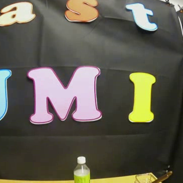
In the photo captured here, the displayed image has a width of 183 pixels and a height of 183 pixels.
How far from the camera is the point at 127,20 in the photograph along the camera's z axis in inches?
36.04

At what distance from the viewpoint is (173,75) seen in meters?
0.932

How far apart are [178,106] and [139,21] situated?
64.6cm

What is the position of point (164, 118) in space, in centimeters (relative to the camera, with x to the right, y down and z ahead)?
(43.4, 15.9, 89.5)

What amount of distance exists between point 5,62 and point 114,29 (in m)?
0.621

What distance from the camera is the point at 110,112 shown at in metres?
0.827

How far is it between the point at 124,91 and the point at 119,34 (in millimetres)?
384

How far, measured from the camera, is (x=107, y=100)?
830mm

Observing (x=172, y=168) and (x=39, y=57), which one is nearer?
(x=39, y=57)

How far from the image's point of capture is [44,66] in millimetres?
792

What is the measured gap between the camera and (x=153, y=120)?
0.878 metres

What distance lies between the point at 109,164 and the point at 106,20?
3.081 feet

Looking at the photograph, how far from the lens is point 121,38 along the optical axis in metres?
0.890

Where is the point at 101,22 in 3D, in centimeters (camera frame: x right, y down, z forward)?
(6.5, -47.3, 88.5)

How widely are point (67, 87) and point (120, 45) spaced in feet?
1.310

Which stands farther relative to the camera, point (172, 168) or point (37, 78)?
point (172, 168)

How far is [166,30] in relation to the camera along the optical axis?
3.150 ft

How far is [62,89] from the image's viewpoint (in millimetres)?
791

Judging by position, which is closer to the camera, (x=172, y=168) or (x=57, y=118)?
(x=57, y=118)

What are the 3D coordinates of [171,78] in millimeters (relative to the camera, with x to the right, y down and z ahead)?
(481, -114, 926)

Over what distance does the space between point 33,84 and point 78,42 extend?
13.38 inches
